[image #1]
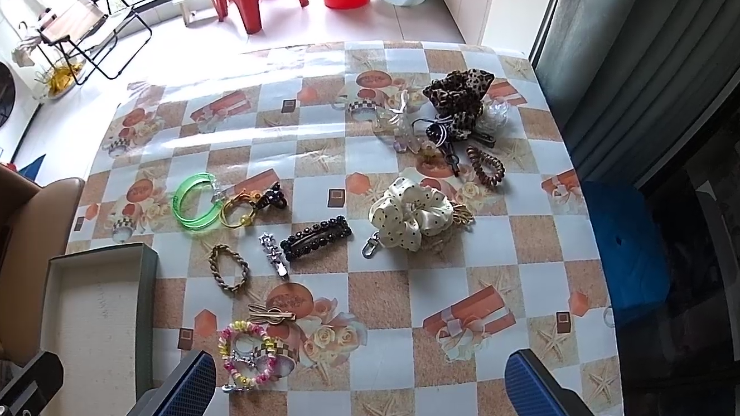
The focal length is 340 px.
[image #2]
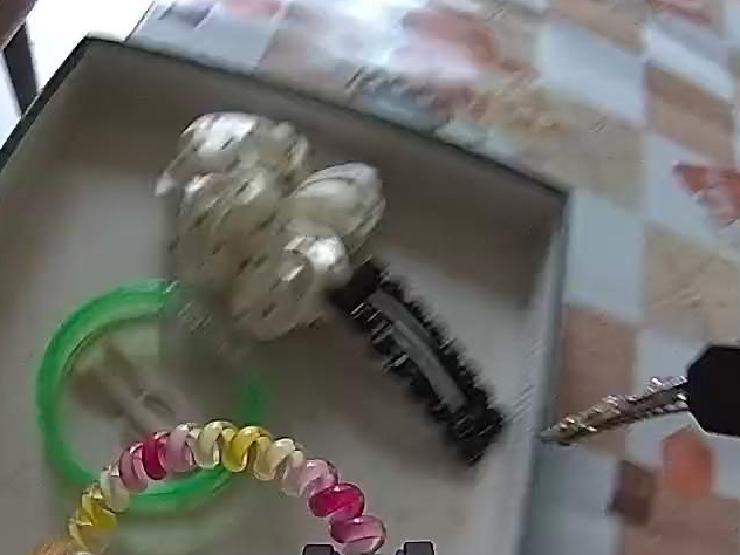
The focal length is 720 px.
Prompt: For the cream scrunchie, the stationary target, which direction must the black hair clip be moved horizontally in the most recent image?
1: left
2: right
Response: 1

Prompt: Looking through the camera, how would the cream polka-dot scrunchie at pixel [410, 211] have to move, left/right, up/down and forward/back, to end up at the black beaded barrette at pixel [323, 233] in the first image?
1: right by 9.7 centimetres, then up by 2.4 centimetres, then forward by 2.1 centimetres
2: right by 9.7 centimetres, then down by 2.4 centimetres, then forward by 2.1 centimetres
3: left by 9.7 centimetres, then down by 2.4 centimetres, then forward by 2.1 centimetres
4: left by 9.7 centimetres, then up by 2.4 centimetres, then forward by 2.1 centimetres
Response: 3

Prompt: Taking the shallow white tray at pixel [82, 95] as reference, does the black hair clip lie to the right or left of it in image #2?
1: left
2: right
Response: 2

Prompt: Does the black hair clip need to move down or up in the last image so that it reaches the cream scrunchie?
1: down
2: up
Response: 2

